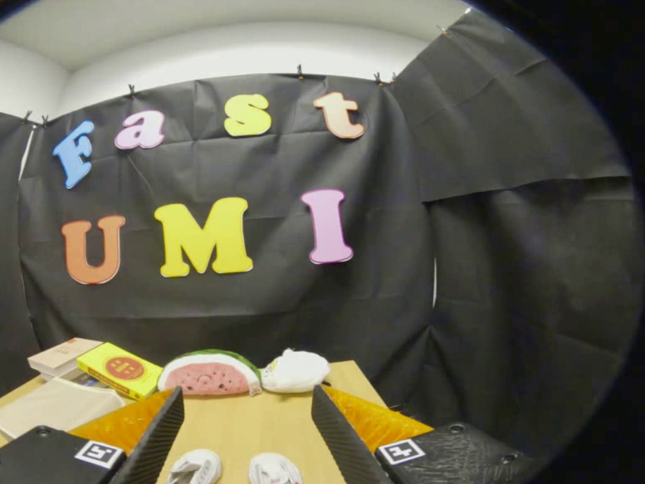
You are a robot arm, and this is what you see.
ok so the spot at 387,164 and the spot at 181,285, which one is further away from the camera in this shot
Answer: the spot at 387,164
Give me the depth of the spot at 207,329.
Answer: about 0.880 metres
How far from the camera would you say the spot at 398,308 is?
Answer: about 1.048 metres
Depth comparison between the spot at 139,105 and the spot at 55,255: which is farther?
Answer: the spot at 139,105
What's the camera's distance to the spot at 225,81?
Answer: about 0.972 metres
